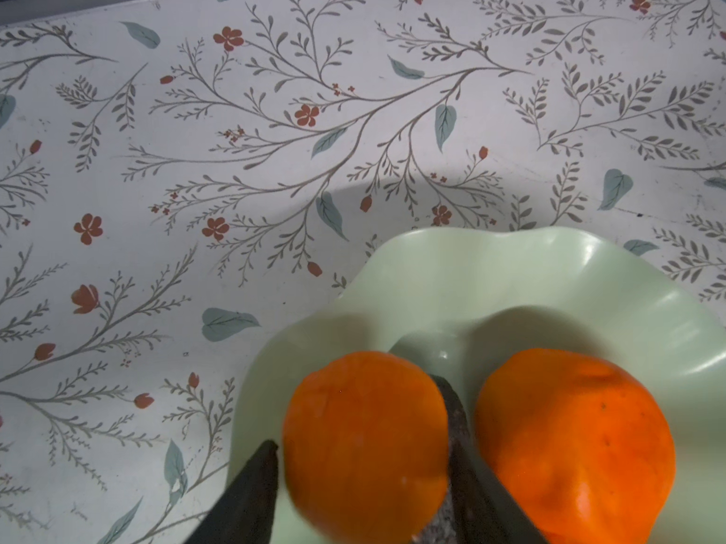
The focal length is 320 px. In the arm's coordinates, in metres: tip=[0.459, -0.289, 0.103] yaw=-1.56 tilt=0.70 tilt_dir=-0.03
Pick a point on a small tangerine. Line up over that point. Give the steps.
Small tangerine: at (365, 455)
Spot straight below the gripper: (360, 459)
Gap right in the image ≈ 0.000 m
Gap up in the image ≈ 0.004 m
Image right, in the arm's axes = (cos(yaw), sin(yaw)) = (cos(-1.56), sin(-1.56)) = (0.011, -1.000)
Image up, in the arm's axes = (-sin(yaw), cos(yaw)) = (1.000, 0.011)
Move = gap right × image right + gap up × image up = 0.000 × (0.011, -1.000) + 0.004 × (1.000, 0.011) = (0.004, 0.000) m
Target = tip + move = (0.459, -0.289) + (0.004, 0.000) = (0.463, -0.289) m
Length of the move = √(0.004² + 0.000²) = 0.004 m
Lined up to begin with (within 0.02 m)? 0.004 < 0.02, so yes
